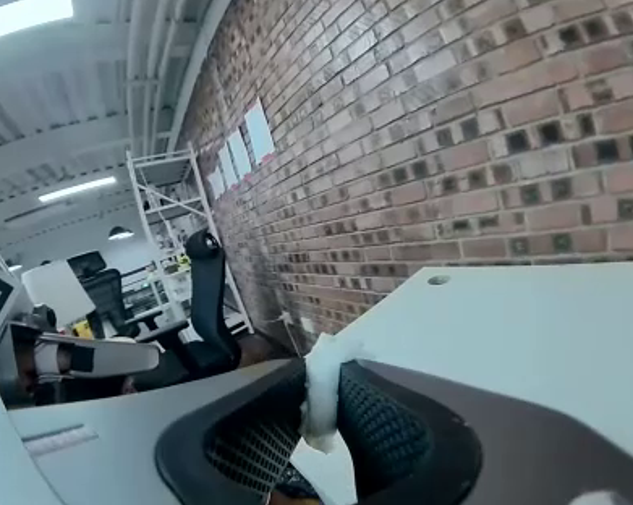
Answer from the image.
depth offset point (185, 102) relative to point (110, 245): -189.7 cm
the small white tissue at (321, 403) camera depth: 10.1 cm
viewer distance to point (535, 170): 40.6 cm
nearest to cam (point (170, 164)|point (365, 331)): point (365, 331)
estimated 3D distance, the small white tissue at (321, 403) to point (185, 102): 282.7 cm
